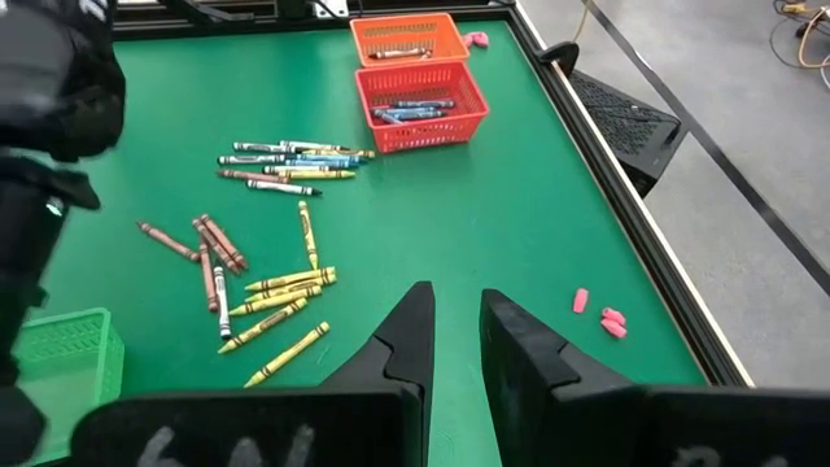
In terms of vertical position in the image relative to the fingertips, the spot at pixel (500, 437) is further down.
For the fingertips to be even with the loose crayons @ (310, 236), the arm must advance 33.8 centimetres.
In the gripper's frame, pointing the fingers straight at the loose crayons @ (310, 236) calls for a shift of 13.6 centimetres to the left and 11.9 centimetres down.
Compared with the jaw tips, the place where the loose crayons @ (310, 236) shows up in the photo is higher.
